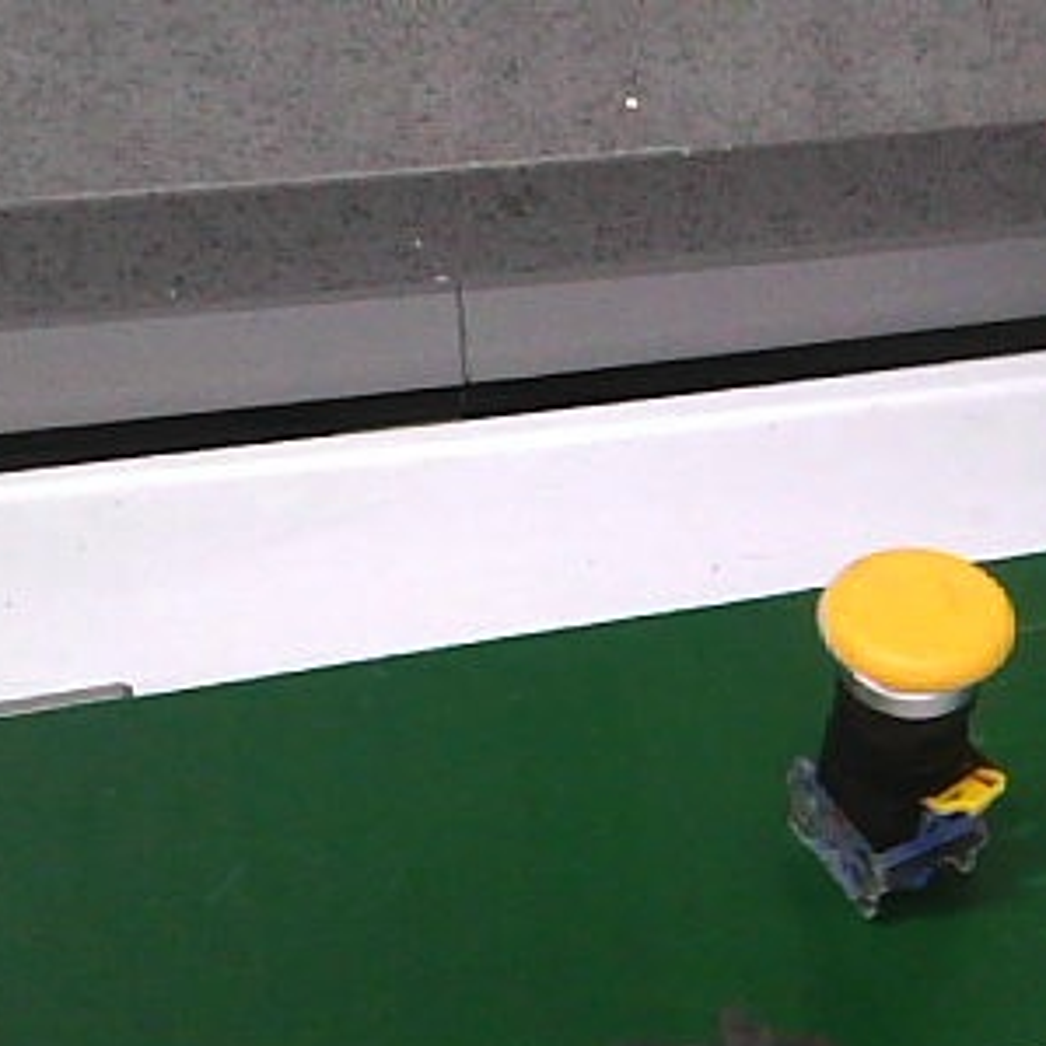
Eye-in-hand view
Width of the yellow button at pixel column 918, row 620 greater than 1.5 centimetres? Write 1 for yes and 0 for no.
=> 1
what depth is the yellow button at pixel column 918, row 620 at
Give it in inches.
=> 12.3 inches
